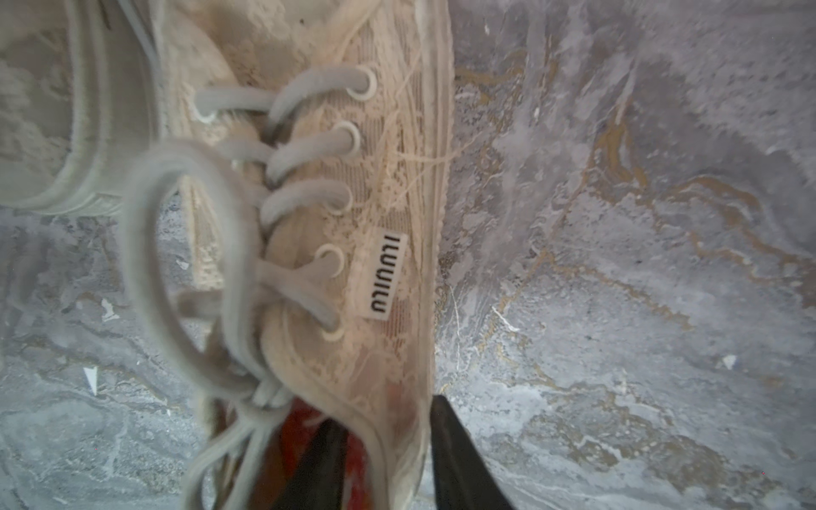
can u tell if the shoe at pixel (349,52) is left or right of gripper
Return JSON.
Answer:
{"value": "left"}
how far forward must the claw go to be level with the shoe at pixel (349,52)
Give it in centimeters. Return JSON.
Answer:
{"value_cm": 3}
